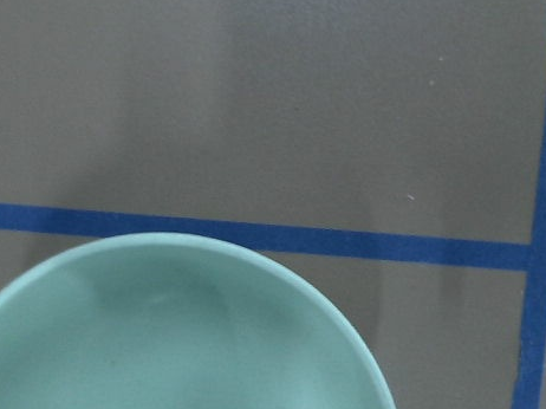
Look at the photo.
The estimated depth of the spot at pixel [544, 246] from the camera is 199 millimetres.
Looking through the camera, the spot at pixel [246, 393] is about 201 millimetres away.
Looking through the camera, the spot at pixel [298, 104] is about 200 millimetres away.
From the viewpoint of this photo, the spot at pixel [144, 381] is 201 millimetres away.
